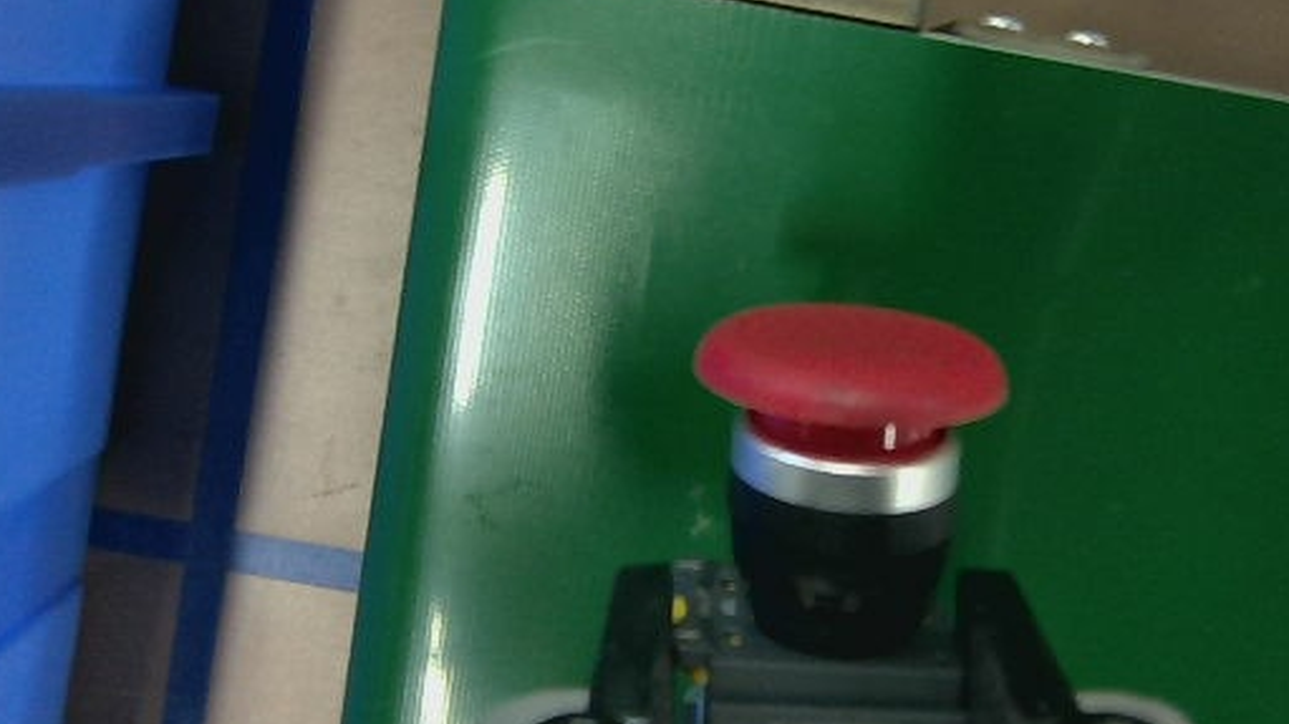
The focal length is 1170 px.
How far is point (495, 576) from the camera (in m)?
0.202
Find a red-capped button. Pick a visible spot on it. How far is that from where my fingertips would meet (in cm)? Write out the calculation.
Where the fingertips would meet: pixel (831, 636), depth ≈ 16.0 cm
Red-capped button: pixel (853, 382), depth ≈ 13.6 cm
Ahead = object depth - fingertip depth = 13.6 - 16.0 = -2.4 cm
Right of the fingertips ≈ 0.1 cm
Down from the fingertips ≈ -3.8 cm
Distance = √(ahead² + right² + down²) = √((-2.4)² + 0.1² + (-3.8)²) = 4.5 cm
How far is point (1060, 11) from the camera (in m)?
0.260
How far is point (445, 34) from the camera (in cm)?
19.4
